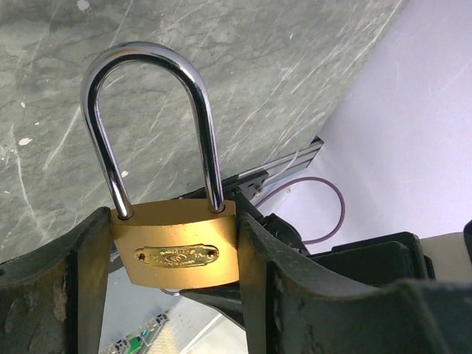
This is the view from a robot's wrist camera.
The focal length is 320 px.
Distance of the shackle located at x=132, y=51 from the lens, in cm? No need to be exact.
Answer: Approximately 10 cm.
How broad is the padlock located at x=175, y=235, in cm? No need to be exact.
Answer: That'd be about 5 cm.
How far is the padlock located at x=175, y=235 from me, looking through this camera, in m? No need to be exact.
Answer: I'd say 0.13 m.
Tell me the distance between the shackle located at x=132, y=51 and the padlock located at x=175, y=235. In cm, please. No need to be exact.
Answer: Straight line: 7 cm.
